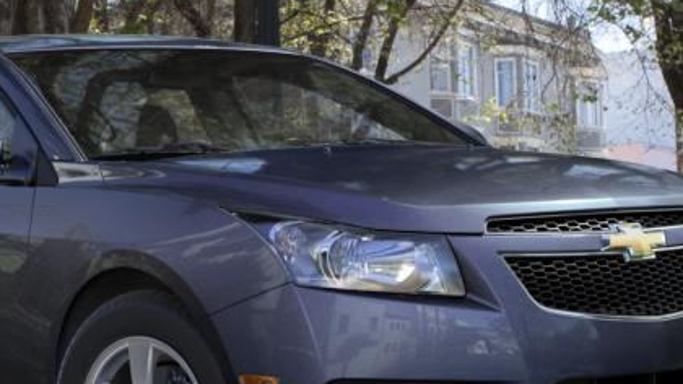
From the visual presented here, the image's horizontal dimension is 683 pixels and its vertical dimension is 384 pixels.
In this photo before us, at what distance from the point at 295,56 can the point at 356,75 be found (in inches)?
9.9

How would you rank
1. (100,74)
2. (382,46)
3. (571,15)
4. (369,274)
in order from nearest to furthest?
(369,274)
(100,74)
(571,15)
(382,46)

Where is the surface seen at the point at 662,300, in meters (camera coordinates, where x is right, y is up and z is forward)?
(0.97, -0.33, 5.86)

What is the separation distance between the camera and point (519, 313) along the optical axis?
215 inches

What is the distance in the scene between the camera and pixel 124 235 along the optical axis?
5.80 m

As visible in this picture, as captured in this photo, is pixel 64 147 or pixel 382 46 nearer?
pixel 64 147

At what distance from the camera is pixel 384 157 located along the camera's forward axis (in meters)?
6.15

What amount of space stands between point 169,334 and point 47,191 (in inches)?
33.0

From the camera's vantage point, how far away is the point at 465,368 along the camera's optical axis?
17.7ft

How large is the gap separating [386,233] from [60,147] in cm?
134

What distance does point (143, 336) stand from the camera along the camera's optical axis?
568cm

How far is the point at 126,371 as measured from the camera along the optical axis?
5.87 metres

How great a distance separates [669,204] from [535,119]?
70.7 ft

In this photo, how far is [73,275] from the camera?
598 centimetres

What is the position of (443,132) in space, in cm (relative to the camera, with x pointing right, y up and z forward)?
(38, 22, 732)

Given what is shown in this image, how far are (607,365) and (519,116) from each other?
893 inches

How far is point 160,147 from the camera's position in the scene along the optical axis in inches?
249

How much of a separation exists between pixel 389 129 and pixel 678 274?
5.00ft

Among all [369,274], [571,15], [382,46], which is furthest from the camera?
[382,46]

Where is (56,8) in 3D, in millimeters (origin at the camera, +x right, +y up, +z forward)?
(-2251, 1443, 15236)

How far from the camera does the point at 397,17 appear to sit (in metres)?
21.9

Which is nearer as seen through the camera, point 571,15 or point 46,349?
point 46,349

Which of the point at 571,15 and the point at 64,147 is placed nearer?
the point at 64,147
